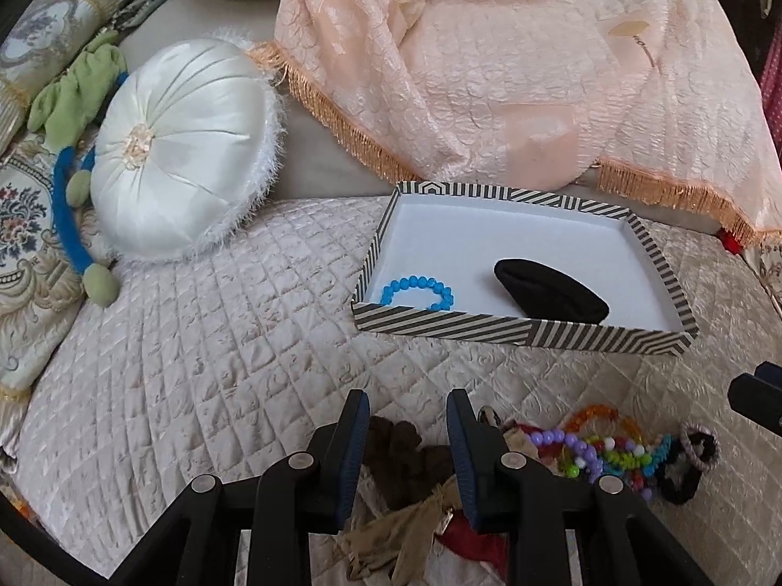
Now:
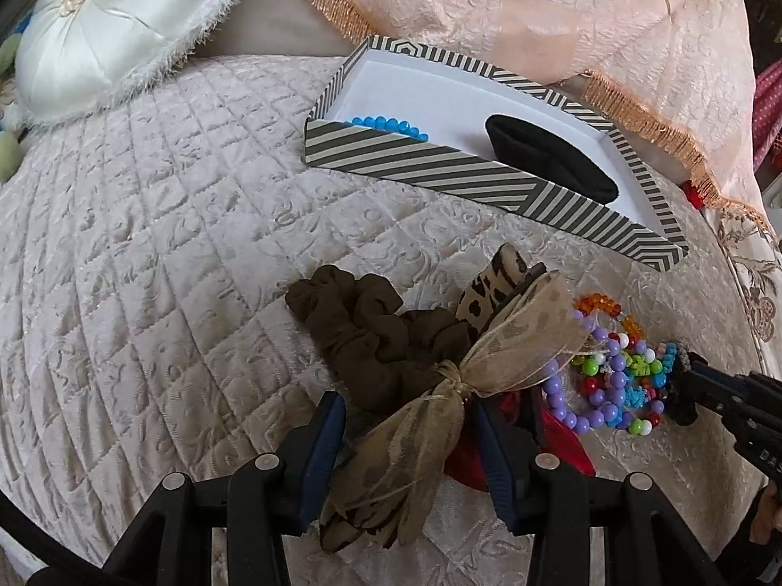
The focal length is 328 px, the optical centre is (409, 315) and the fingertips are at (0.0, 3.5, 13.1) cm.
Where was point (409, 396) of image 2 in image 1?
[410, 502]
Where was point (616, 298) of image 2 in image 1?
[617, 402]
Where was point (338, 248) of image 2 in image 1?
[384, 399]
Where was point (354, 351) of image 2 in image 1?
[386, 473]
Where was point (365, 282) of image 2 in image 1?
[396, 428]
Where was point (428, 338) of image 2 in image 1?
[433, 467]
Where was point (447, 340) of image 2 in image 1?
[445, 469]
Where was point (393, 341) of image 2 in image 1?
[411, 467]
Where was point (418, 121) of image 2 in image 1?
[442, 275]
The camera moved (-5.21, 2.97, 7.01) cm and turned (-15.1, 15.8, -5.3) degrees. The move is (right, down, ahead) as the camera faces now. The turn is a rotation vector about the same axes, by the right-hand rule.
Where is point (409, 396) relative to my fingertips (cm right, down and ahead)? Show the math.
Match in image 1: (410, 502)
Lens distortion: noticeable, but triangulation still works here
Without the rotation = (410, 502) rotated by (15.1, -15.8, 5.3) degrees = (309, 401)
Disparity in x = 309 - 409 = -100 px
Pixels from centre = 309 - 409 = -100 px
Depth = (focal length * move right - pixels from centre * move ahead) / disparity = (328 * (-5.21) - (-100) * 7.01) / (-100) = (-1708.88 - (-701)) / (-100) = -1007.88 / (-100) = 10.1 cm
Right of the camera = (x - centre x) * depth / focal length = (409 - 409) * 10.1 / 328 = 0.0 cm
Down from the camera = (y - centre y) * depth / focal length = (396 - 315) * 10.1 / 328 = 2.5 cm
From the fingertips = (right, down, depth) - fingertips = (0.0, 2.5, 10.1) - (0.0, 3.5, 13.1) = (0.0, -1.0, -3.0) cm
Between the fingers? maybe
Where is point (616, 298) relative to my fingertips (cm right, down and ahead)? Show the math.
Match in image 1: (617, 402)
Lens distortion: noticeable, but triangulation still works here
Without the rotation = (617, 402) rotated by (15.1, -15.8, 5.3) degrees = (498, 321)
Disparity in x = 498 - 616 = -118 px
Pixels from centre = 498 - 409 = 89 px
Depth = (focal length * move right - pixels from centre * move ahead) / disparity = (328 * (-5.21) - 89 * 7.01) / (-118) = (-1708.88 - 623.89) / (-118) = -2332.77 / (-118) = 19.8 cm
Right of the camera ≈ 14.6 cm
Down from the camera ≈ -1.2 cm
From the fingertips = (right, down, depth) - fingertips = (14.6, -1.2, 19.8) - (0.0, 3.5, 13.1) = (14.6, -4.7, 6.7) cm
Between the fingers? no
